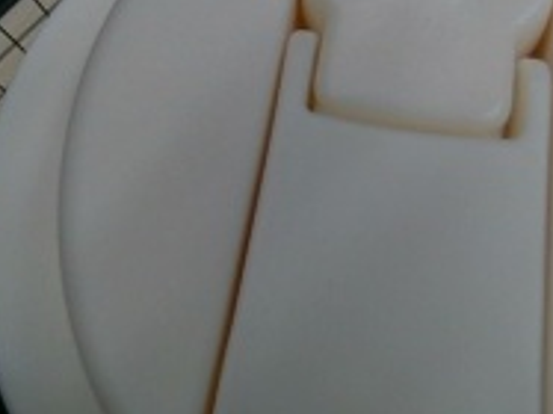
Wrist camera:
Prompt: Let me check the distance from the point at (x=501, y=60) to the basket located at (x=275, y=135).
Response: I can't see the basket here.

